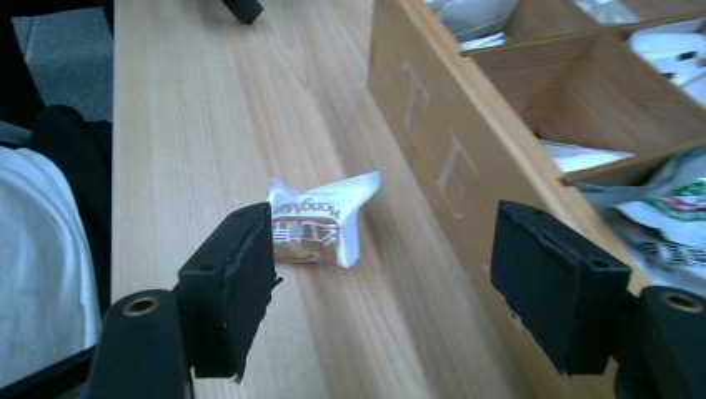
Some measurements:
Operator: Identify whichever of pixel (210, 313) and the pale wooden compartment box seen at (465, 157) lies farther from the camera.
Robot: pale wooden compartment box seen at (465, 157)
Operator: From this vantage point, how far off is the white packets seen at (575, 155) (millimeters)? A rough figure will do.
Robot: 158
Operator: Now determine: pixel (135, 83) or pixel (47, 77), which is farther from the camera?
Robot: pixel (47, 77)
